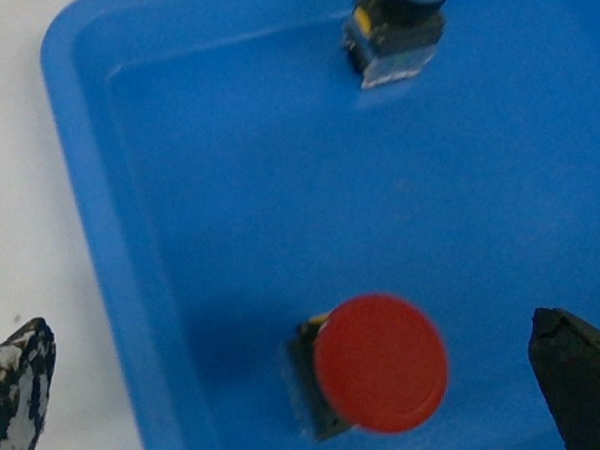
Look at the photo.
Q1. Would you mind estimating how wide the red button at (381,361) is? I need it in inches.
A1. 1.6 inches

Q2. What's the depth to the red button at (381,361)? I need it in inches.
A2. 6.5 inches

